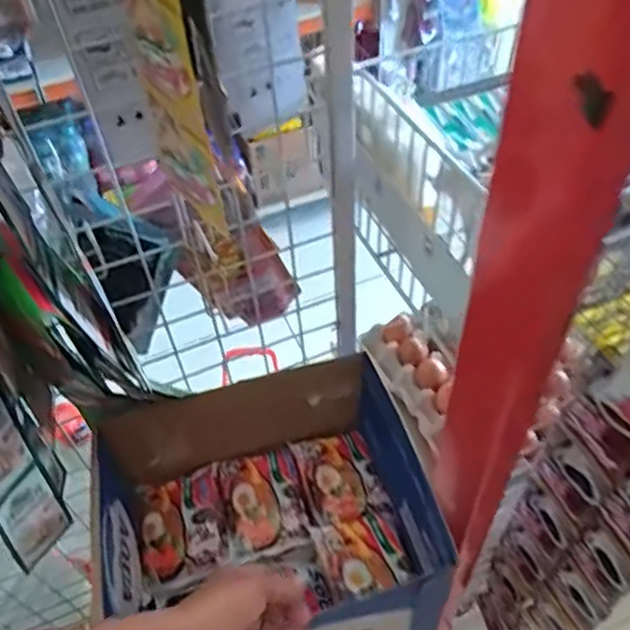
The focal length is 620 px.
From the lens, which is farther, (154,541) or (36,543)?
(154,541)

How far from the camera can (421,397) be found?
924mm

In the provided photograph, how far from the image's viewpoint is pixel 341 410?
79.5cm

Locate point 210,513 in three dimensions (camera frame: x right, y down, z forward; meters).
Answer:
(-0.131, 0.249, 0.774)

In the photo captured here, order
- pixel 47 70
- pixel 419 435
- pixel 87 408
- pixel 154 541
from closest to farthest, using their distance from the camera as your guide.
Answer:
pixel 87 408
pixel 154 541
pixel 419 435
pixel 47 70

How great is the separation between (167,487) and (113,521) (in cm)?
14.2

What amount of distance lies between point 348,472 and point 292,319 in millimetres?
215

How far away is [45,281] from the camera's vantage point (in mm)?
424

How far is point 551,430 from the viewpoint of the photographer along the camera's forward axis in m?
0.607

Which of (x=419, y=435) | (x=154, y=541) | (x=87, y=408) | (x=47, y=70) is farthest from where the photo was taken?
(x=47, y=70)

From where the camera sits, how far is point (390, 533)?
75.8cm

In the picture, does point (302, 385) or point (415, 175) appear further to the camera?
point (302, 385)

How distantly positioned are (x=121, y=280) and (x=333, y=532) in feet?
1.277

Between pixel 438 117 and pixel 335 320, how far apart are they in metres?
0.296

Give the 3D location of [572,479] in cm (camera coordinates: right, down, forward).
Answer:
(24.9, 16.0, 60.4)

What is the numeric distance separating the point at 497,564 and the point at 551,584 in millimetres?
80

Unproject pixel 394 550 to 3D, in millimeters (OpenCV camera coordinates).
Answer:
(94, 278, 734)

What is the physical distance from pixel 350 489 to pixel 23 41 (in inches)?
54.79

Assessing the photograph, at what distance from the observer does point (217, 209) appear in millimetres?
422

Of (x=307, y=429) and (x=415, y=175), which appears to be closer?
(x=415, y=175)

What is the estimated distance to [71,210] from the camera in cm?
58.5

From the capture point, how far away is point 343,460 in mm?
810

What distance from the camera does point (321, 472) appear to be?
802 millimetres
